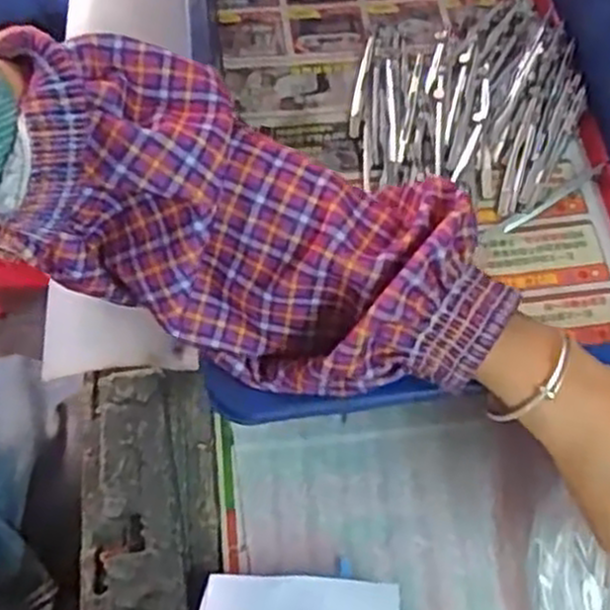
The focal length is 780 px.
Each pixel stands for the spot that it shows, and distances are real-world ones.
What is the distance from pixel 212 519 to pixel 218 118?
0.717 ft

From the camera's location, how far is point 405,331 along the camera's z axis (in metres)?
0.331

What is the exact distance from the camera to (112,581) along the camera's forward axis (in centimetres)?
39.5

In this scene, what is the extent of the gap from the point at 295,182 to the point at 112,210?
0.084 m

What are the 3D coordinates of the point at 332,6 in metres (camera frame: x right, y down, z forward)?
(0.021, -0.225, 0.573)

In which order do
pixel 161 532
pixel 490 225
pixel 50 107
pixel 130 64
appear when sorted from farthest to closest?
1. pixel 490 225
2. pixel 161 532
3. pixel 130 64
4. pixel 50 107

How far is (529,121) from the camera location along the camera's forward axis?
1.696 feet

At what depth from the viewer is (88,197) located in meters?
0.334

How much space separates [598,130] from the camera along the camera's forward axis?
0.526 m

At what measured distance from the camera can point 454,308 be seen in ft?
1.075

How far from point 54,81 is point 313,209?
11.6 centimetres

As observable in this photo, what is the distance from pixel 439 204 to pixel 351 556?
0.638ft

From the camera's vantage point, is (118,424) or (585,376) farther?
(118,424)

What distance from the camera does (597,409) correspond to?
0.324m

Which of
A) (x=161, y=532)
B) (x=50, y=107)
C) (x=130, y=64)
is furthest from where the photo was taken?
(x=161, y=532)

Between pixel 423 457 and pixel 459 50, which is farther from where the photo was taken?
pixel 459 50

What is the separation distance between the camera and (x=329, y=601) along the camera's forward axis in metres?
0.387

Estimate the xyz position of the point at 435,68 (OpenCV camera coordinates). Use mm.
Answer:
(92, -167, 539)

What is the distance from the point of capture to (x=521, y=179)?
19.83 inches

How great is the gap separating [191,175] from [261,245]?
46 millimetres

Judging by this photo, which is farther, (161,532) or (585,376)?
(161,532)

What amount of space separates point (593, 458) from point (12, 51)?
291mm

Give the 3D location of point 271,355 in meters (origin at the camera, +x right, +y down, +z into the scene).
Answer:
(-0.016, 0.024, 0.375)
